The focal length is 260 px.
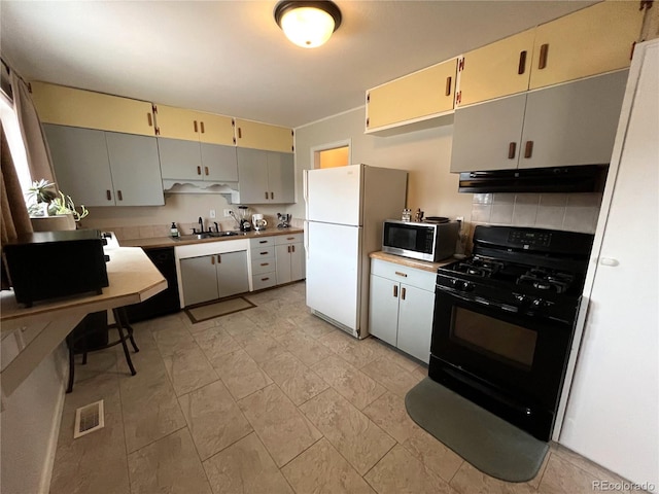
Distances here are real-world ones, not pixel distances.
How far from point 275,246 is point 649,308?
11.6ft

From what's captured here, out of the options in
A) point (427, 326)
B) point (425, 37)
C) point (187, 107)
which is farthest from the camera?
point (187, 107)

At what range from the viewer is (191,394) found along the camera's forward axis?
1934 millimetres

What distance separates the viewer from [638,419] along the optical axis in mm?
1283

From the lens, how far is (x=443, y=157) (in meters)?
2.49

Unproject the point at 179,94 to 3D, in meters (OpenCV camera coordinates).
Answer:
(-1.57, -1.60, 2.77)

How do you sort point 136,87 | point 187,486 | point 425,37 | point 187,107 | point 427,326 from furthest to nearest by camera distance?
1. point 187,107
2. point 136,87
3. point 427,326
4. point 425,37
5. point 187,486

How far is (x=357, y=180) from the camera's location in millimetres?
2348

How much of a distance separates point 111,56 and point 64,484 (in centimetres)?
273

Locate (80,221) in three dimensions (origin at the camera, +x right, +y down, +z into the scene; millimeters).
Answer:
(-2790, -283, 2965)

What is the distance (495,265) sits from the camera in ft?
6.38

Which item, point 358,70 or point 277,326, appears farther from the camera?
point 277,326

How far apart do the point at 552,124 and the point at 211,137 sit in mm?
3514

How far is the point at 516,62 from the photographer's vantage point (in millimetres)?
1704

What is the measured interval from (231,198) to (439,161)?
2.93 m

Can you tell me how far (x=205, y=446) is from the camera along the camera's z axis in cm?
155

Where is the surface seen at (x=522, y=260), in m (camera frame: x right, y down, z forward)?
(1.44, 0.10, 1.97)

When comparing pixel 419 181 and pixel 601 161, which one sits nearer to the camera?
pixel 601 161

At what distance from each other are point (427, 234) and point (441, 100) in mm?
1056

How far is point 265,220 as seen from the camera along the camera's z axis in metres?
4.31

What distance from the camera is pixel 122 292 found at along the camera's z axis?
970mm

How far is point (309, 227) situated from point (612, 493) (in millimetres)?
2738
